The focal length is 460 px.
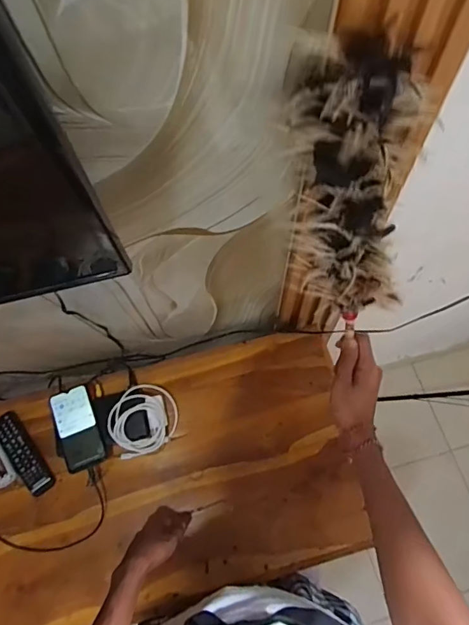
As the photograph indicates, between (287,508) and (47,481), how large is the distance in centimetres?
45.0

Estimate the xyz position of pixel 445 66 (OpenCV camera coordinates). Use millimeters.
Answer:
(230, -268, 500)

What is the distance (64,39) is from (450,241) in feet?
3.021

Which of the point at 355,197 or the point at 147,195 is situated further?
the point at 147,195

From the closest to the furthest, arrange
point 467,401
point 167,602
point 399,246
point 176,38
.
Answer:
point 176,38 → point 167,602 → point 399,246 → point 467,401

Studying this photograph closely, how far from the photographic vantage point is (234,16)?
0.402 metres

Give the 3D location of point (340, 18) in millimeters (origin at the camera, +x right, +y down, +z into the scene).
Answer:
(96, -265, 415)

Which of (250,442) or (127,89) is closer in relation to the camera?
(127,89)

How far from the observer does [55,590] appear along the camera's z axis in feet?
2.664

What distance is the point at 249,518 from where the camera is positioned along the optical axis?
85.2 centimetres

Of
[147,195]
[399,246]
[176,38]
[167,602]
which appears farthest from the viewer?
[399,246]

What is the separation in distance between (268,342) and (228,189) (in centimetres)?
45.3

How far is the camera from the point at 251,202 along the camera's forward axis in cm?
63.1

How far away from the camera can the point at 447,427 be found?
1.596 metres

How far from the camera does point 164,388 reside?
0.935m

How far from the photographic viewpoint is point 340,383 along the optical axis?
0.594m

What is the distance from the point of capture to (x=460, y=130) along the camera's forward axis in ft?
3.015

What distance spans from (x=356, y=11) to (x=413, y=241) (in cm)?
74.3

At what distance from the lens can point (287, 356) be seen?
38.06 inches

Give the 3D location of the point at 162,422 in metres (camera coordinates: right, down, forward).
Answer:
(-0.140, 0.214, 0.899)

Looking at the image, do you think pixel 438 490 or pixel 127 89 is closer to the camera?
pixel 127 89

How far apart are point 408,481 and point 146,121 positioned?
5.245ft

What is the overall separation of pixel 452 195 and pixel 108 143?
79.4 centimetres
